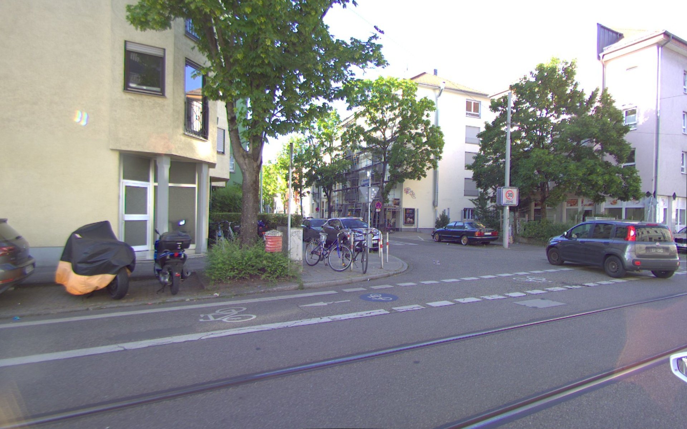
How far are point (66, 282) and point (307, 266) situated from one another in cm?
502

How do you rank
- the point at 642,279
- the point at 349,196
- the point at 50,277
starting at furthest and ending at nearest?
the point at 349,196, the point at 642,279, the point at 50,277

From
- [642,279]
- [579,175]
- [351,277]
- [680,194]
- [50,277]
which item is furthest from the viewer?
[680,194]

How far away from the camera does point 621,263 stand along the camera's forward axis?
9062 mm

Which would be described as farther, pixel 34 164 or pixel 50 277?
pixel 34 164

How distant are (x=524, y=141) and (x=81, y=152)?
1096 inches

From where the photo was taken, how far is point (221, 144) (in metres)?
18.6

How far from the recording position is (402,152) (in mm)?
30014

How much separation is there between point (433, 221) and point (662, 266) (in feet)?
91.3

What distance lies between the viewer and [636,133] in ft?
77.6

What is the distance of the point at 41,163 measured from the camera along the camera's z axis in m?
8.54

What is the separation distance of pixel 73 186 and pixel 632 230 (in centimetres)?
1432

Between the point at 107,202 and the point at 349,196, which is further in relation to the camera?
the point at 349,196

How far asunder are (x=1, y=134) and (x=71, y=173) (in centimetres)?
152

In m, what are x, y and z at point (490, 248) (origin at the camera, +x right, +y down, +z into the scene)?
(6.77, 1.42, 16.59)

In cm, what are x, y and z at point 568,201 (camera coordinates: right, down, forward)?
(1758, -122, 2791)

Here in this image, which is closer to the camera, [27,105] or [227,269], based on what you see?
[227,269]

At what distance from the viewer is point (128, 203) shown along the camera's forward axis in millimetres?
11146

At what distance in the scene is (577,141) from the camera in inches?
873

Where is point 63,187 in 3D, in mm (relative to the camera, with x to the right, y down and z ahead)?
(-7030, -713, 8759)

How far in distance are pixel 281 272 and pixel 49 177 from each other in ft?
20.4

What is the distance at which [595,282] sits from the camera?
27.3 ft

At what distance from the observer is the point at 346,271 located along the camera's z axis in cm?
886
